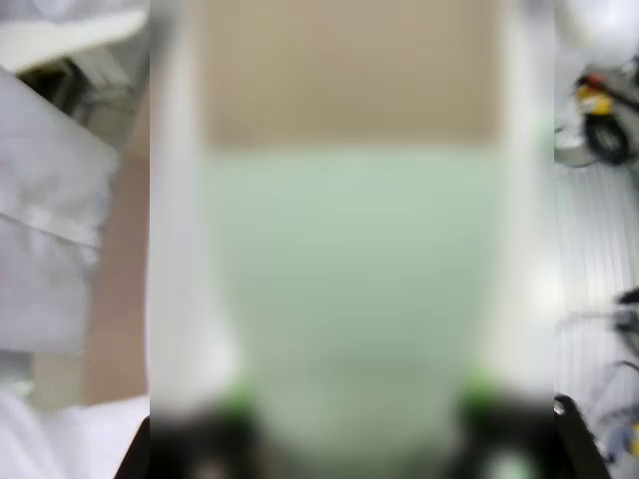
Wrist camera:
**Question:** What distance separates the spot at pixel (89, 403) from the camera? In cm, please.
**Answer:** 44.6

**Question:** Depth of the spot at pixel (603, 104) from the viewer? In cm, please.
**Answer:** 61.3

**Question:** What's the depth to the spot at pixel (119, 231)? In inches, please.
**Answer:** 20.6

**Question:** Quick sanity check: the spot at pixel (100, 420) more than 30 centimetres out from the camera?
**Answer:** Yes.

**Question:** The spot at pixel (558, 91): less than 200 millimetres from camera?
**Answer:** No.

